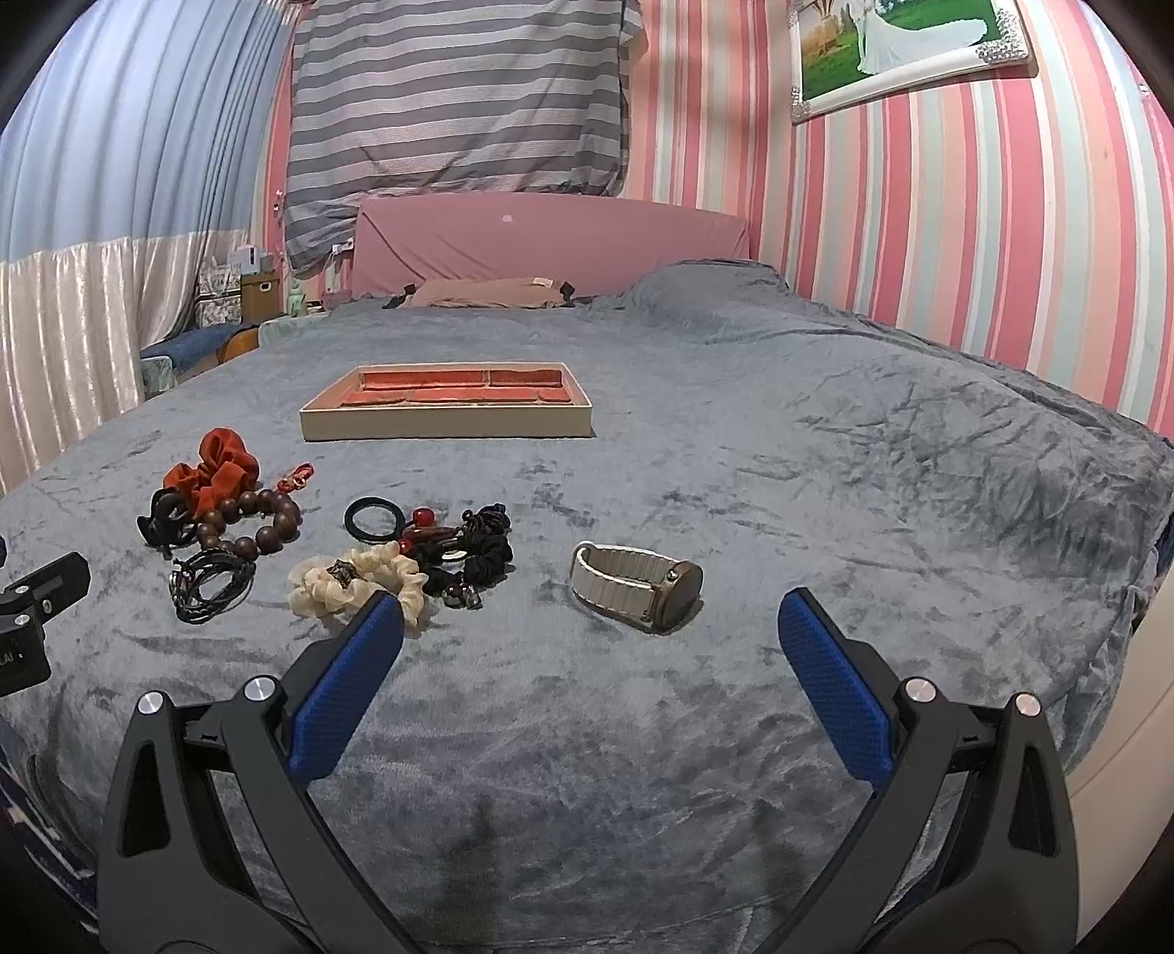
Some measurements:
1. In terms of the image's left and right, which way does the watch go to reach the cream scrunchie?
(A) right
(B) left
B
2. For grasp planning: is the width of the watch more than 0.06 meters?
(A) Yes
(B) No
A
3. Pick up or down. In the frame, which way is the tray at pixel (515, 412) from the watch?
(A) up
(B) down
A
4. Would a robot that picked up the tray at pixel (515, 412) and carried it to the cream scrunchie need to move it farther from the camera or closer to the camera?
(A) closer
(B) farther
A
